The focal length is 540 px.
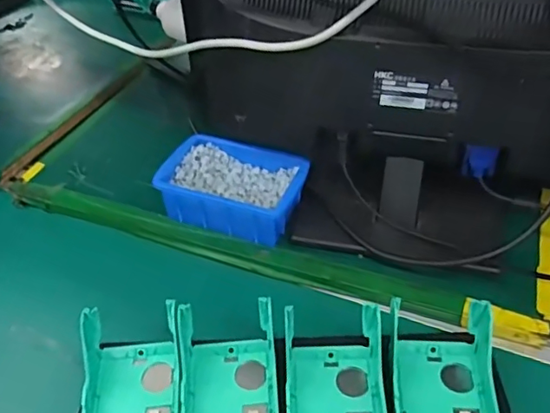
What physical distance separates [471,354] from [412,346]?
0.158ft

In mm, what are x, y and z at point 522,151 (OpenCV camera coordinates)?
(231, -51, 500)

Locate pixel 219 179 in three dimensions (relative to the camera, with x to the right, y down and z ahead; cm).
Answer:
(-6.2, -3.0, 59.4)

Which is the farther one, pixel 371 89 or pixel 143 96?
pixel 143 96

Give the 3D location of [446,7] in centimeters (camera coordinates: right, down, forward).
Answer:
(14.7, -17.0, 45.9)

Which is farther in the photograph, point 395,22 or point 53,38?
point 53,38

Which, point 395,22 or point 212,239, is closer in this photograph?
point 395,22

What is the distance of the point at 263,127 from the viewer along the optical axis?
571 millimetres

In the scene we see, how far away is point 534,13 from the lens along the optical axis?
0.439 meters

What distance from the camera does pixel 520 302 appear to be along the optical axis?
49.1cm

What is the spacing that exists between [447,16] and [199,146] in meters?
0.291

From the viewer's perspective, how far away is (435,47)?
0.469m

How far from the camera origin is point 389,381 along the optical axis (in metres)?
0.422

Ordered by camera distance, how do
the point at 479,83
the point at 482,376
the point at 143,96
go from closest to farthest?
the point at 482,376, the point at 479,83, the point at 143,96

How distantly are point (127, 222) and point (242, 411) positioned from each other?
0.256 meters

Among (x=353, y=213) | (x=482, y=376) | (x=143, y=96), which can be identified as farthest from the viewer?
(x=143, y=96)

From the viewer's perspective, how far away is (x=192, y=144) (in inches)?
23.78

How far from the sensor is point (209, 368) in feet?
1.504

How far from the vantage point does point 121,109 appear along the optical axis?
0.757 meters

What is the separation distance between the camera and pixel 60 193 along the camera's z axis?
618 mm

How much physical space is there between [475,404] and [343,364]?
0.353ft

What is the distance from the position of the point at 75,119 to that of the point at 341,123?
1.361ft

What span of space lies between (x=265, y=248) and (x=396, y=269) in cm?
13.3
